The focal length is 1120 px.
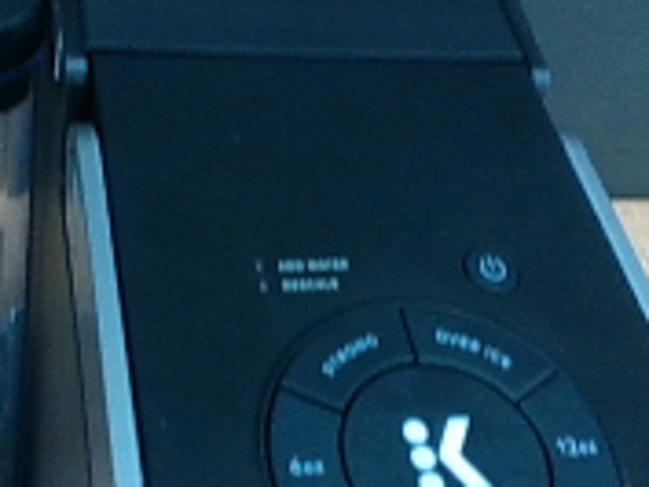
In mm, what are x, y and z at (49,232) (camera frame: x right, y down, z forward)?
(-69, -3, 278)

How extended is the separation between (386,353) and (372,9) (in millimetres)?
104

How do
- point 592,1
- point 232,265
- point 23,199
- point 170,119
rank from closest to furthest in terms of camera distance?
point 232,265 → point 170,119 → point 23,199 → point 592,1

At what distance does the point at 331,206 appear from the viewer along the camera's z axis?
0.776 feet

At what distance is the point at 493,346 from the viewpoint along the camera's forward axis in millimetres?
221

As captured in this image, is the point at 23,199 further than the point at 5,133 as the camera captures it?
Yes

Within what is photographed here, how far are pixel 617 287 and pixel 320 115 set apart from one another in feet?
0.244

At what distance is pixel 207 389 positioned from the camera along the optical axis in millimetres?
200

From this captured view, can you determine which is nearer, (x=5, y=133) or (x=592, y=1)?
(x=5, y=133)

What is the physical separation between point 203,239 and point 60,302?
59 mm

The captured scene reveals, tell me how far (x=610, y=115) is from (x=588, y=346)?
16.83 inches

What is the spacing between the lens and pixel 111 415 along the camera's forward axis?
19.3cm

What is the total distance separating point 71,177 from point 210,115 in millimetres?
33

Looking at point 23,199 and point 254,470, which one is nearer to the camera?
point 254,470

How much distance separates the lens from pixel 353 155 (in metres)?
0.248

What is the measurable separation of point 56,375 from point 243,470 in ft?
0.363

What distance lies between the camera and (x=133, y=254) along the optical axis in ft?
0.711

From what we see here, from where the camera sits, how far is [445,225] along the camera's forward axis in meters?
0.240

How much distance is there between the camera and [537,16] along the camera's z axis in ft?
1.846

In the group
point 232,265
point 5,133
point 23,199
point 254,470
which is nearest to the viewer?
point 254,470

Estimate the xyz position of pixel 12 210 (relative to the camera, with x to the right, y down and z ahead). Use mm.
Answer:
(-85, -9, 302)

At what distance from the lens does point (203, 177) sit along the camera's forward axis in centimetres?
23.4

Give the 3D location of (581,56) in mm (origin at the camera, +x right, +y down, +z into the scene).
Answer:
(131, -95, 588)
